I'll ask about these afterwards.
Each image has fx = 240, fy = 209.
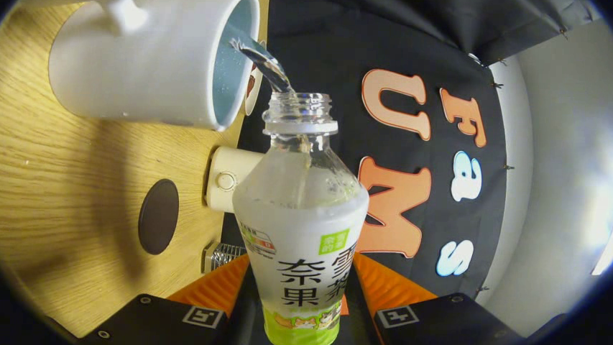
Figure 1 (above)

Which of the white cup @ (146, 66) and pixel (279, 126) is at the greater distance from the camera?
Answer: Pixel (279, 126) is more distant.
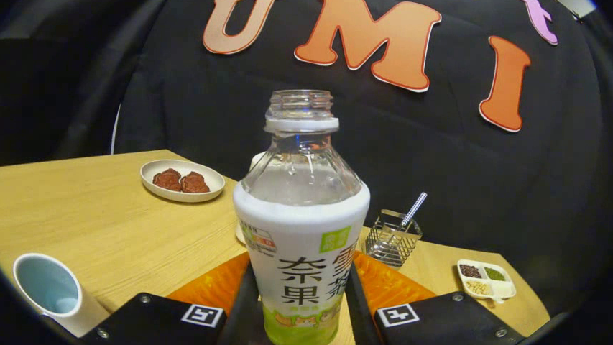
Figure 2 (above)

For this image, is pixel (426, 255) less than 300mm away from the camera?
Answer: No.
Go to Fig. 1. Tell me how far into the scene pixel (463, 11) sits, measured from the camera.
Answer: 706mm from the camera.
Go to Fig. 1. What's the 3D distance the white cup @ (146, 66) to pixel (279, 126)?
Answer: About 54mm, straight-line.
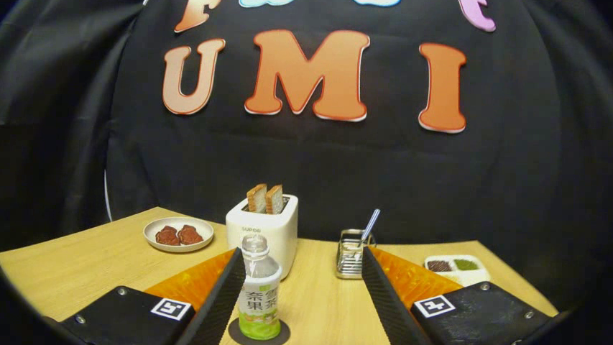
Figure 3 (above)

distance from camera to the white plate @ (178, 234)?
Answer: I'd estimate 542mm.
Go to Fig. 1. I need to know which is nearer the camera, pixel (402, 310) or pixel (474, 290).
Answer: Pixel (402, 310) is closest.
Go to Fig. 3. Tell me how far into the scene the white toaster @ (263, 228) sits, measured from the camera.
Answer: Maybe 396mm.
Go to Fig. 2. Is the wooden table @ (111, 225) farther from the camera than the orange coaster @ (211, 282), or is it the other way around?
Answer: The wooden table is further.
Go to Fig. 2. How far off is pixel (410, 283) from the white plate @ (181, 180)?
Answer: Straight line: 502mm.
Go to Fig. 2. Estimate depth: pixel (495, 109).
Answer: About 417mm.
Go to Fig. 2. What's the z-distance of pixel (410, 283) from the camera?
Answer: Roughly 99mm.
